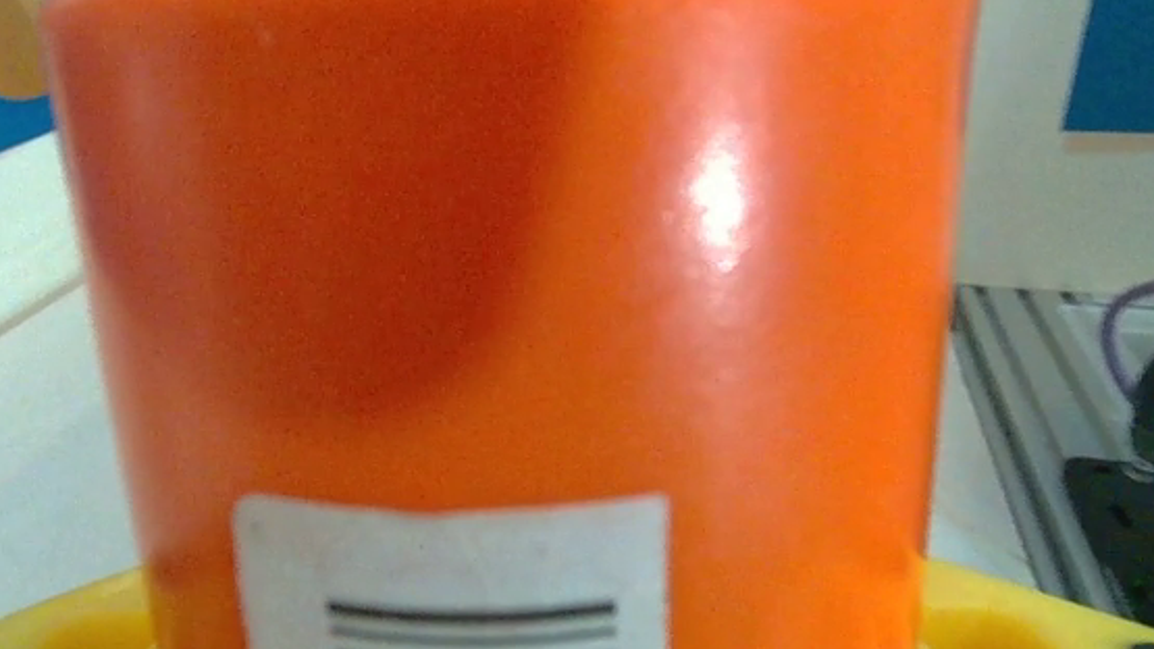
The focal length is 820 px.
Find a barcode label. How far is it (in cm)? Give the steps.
Pixel: (454, 627)
Opposite edges: (249, 630), (666, 628)
Apparent span = sqrt((666 - 249)^2 + (630 - 628)^2) = 417 px
True span: about 2.6 cm
Depth = focal length * true span / apparent span = 820 * 2.6 / 417 = 5.1 cm
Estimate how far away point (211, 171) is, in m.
0.044
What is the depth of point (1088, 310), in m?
0.586
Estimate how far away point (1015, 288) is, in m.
0.621
